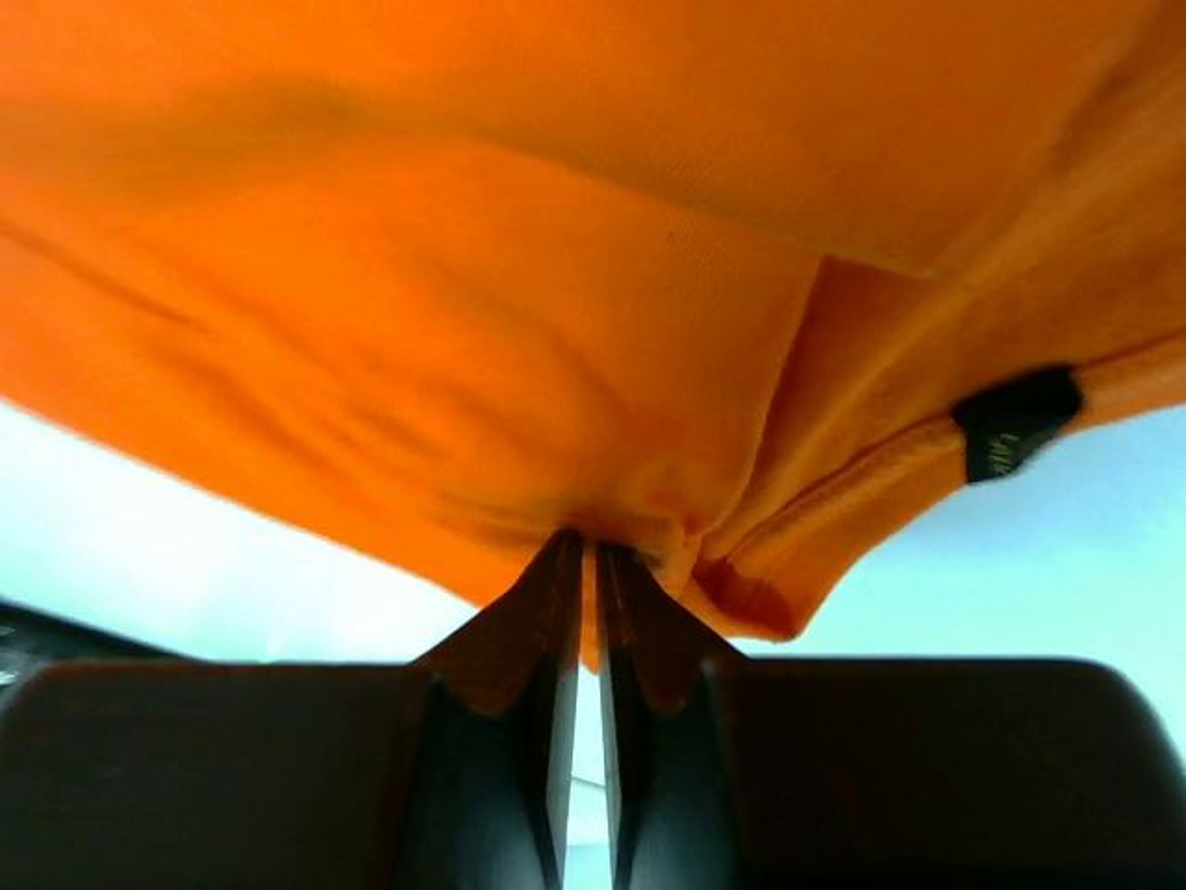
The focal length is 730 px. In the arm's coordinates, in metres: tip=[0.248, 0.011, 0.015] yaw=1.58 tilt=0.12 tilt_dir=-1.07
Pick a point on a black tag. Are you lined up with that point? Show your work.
Black tag: pixel (1016, 423)
Where the gripper would land: (586, 544)
Error right in the image ≈ 0.066 m
Error up in the image ≈ 0.044 m
Image right, in the arm's axes = (cos(yaw), sin(yaw)) = (cos(1.58), sin(1.58)) = (-0.009, 1.000)
Image up, in the arm's axes = (-sin(yaw), cos(yaw)) = (-1.000, -0.009)
Move = error right · image right + error up · image up = 0.066 · (-0.009, 1.000) + 0.044 · (-1.000, -0.009) = (-0.045, 0.066) m
Target = tip + move = (0.248, 0.011) + (-0.045, 0.066) = (0.203, 0.077) m
Length of the move = √((-0.045)² + 0.066²) = 0.080 m
Lined up (within 0.02 m)? 0.080 ≥ 0.02, so no
